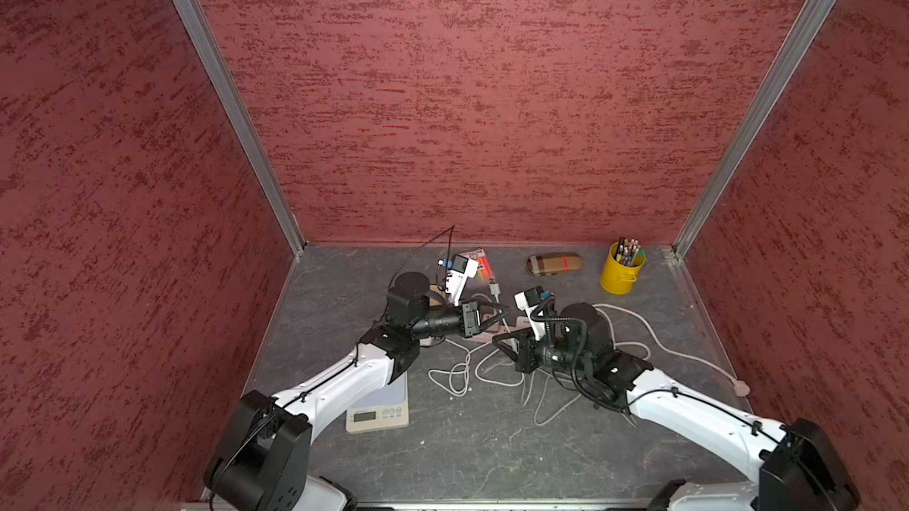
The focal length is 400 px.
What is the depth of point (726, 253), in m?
1.052
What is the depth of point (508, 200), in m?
1.128
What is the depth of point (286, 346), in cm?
102.0
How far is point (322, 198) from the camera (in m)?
1.143
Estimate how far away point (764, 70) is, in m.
0.869
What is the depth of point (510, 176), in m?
1.060
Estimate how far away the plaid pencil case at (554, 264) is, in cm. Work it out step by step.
Edge pixels: (526, 264), (583, 264)
Actual span ≈ 16.7 cm
Span in pixels = 583 - 526 = 57 px
Distance = focal length * actual span / span in pixels = 400 * 16.7 / 57 = 117.2 cm
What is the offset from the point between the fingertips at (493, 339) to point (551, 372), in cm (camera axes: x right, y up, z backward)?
10.1, -5.1, 6.1
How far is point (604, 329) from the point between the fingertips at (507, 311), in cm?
19.6
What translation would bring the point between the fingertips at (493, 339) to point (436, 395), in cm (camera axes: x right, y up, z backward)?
-12.4, -15.1, -14.5
